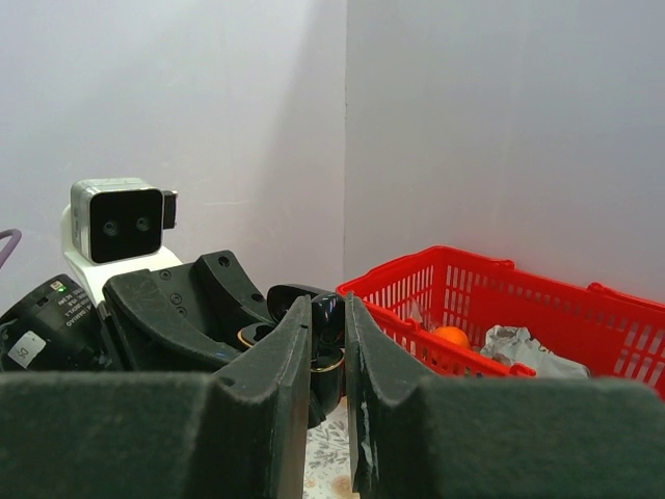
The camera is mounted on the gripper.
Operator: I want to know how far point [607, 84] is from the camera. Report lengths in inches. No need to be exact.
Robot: Roughly 23 inches from the viewpoint.
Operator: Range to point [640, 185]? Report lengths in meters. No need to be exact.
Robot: It's about 0.59 meters away.
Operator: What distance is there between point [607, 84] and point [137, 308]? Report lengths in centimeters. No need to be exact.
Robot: ~70 centimeters
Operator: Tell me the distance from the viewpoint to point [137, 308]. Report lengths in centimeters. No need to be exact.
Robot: It's roughly 19 centimeters from the lens.
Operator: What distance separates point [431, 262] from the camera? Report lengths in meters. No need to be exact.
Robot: Close to 0.81 meters.
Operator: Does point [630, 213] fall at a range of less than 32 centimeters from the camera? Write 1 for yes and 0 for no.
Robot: 0
